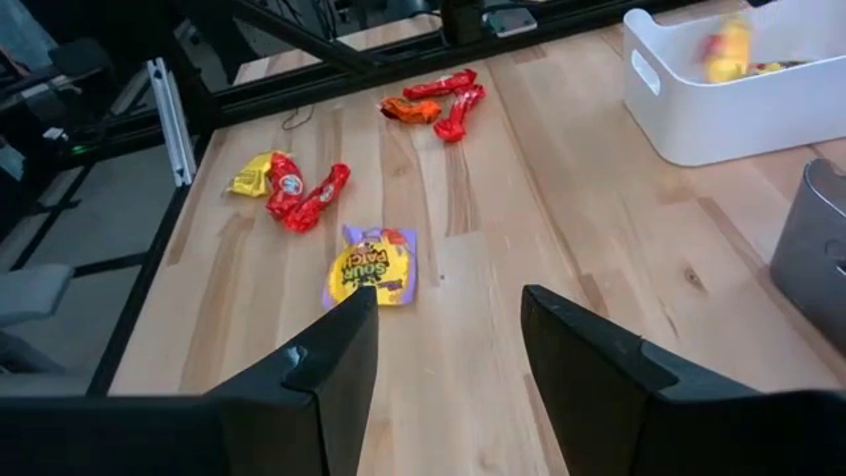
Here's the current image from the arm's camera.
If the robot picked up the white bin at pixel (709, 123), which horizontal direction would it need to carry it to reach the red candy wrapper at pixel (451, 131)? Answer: Left
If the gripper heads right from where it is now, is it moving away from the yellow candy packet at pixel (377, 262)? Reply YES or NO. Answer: YES
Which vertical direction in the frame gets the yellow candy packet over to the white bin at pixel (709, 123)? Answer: Up
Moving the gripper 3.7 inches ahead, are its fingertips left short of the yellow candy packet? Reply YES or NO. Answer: YES
